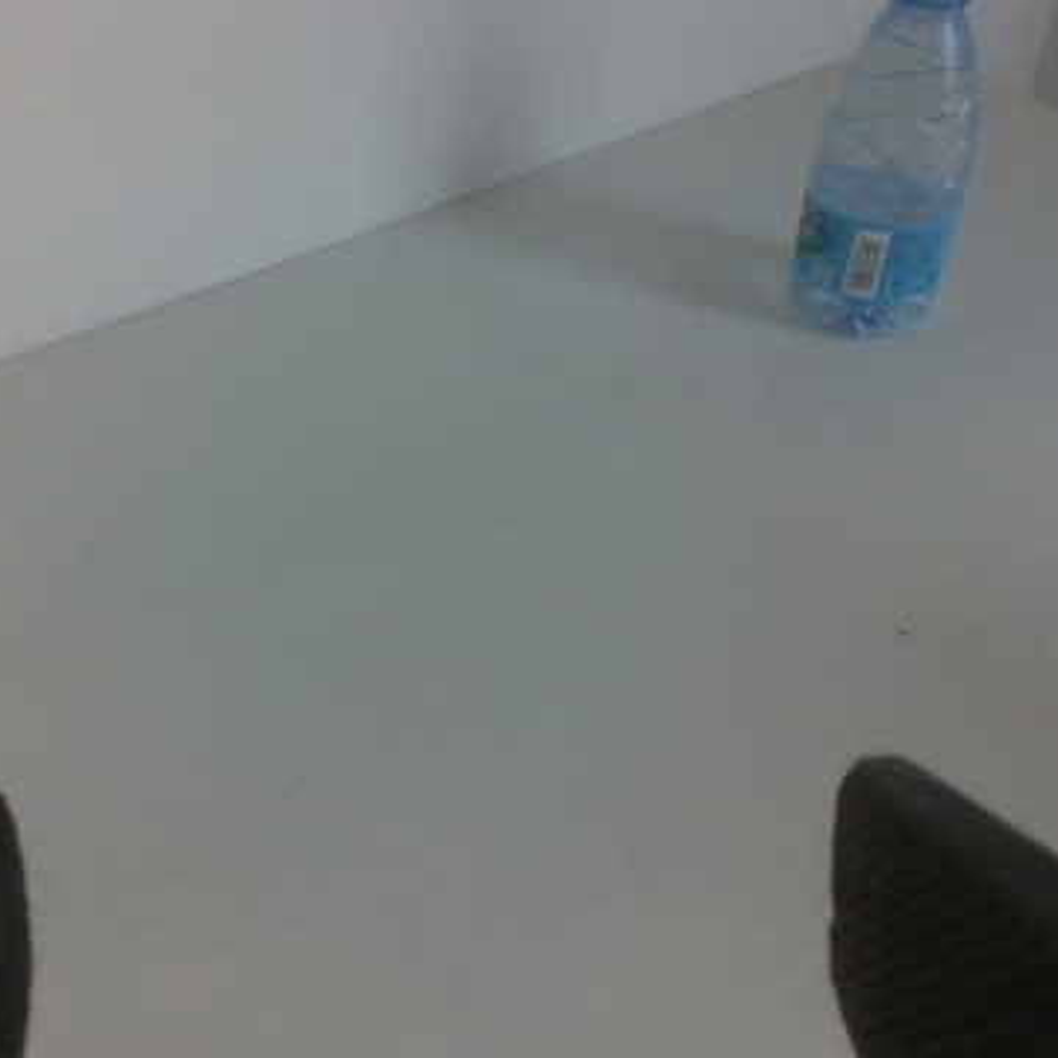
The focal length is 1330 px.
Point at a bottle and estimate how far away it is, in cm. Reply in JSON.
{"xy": [891, 160], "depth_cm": 54.4}
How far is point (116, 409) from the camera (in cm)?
58.5
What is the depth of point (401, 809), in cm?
43.1
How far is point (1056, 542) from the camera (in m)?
0.504
